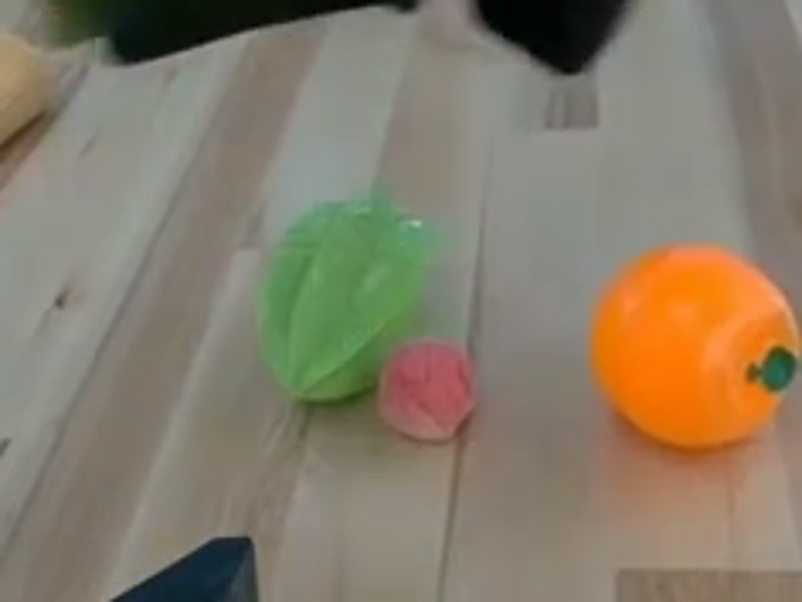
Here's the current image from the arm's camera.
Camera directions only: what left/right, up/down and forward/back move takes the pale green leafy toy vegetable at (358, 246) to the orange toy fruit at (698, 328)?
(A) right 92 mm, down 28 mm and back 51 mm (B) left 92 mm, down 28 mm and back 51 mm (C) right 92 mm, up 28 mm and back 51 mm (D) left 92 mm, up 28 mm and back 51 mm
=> (A) right 92 mm, down 28 mm and back 51 mm
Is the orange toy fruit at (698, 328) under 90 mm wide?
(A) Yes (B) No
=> (A) Yes
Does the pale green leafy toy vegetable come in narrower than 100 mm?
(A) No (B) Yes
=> (B) Yes
